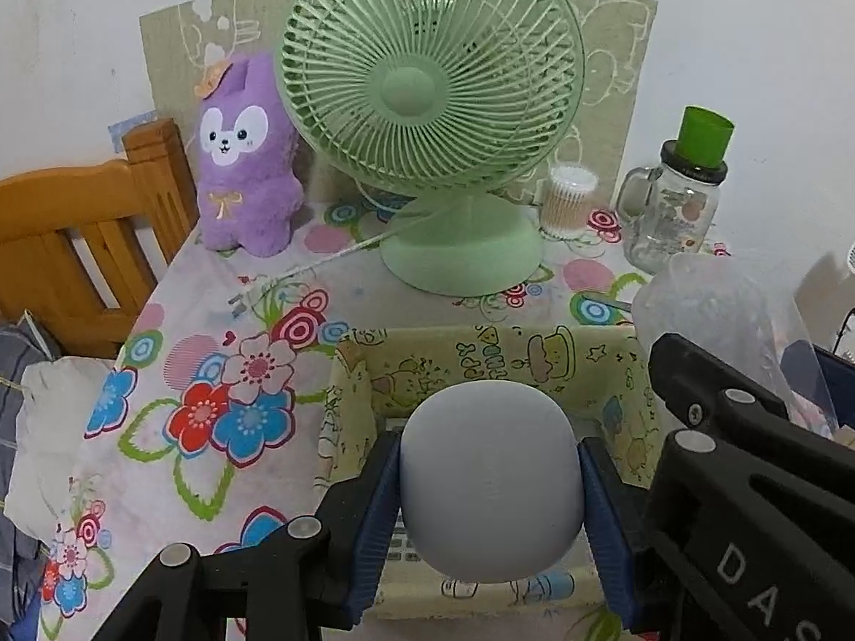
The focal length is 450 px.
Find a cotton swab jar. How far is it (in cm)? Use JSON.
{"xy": [568, 201], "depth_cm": 47.4}
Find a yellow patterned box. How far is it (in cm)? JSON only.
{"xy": [592, 369], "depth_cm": 29.7}
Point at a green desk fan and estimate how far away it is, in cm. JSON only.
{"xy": [434, 46], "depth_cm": 22.6}
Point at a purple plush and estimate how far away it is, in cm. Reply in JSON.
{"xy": [248, 139], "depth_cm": 38.1}
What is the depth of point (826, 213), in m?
0.580
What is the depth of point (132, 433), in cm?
29.0
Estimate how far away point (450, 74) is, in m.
0.238
